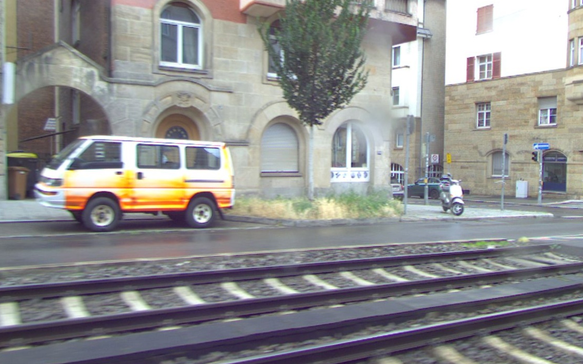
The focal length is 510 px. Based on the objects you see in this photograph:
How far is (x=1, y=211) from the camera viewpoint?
38.4ft

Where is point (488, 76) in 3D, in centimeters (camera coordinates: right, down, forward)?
(1354, -695, 3549)

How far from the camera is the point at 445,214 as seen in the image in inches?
634

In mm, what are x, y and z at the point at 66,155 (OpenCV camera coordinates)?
(-4489, -502, 10136)

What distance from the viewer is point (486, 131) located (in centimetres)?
3582

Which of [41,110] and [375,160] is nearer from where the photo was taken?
[375,160]

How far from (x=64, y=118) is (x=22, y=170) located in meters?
8.61

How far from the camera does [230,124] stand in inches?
675

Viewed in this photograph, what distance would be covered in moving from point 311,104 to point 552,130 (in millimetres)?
23237

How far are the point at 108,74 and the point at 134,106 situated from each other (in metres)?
1.15

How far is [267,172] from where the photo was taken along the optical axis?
18.3m

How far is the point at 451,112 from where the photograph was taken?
1507 inches

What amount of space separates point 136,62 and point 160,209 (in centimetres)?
572

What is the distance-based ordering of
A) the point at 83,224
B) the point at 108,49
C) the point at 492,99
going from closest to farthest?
1. the point at 83,224
2. the point at 108,49
3. the point at 492,99

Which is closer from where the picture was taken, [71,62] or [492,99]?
[71,62]

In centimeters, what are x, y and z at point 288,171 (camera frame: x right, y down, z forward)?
(-11, -38, 1881)

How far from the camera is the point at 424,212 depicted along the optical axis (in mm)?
15879

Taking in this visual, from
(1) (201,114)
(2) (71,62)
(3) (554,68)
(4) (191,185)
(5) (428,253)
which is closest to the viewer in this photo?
(5) (428,253)

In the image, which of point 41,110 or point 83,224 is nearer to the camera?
point 83,224

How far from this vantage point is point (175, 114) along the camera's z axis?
54.6ft

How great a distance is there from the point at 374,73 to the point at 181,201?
37.8ft

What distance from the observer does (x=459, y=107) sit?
37700 millimetres

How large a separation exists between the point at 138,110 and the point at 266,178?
513cm
